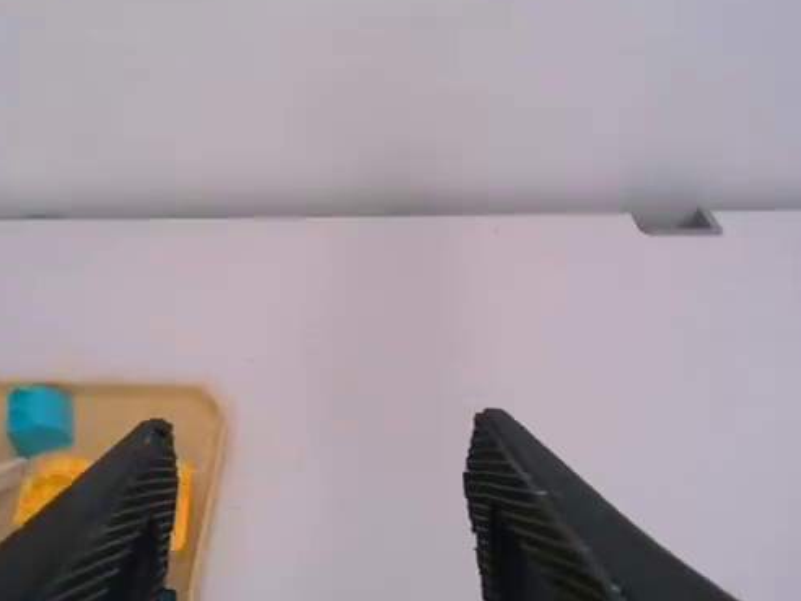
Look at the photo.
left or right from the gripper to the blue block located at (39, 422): left
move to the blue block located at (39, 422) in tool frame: left 17.3 cm / down 21.1 cm / forward 22.3 cm
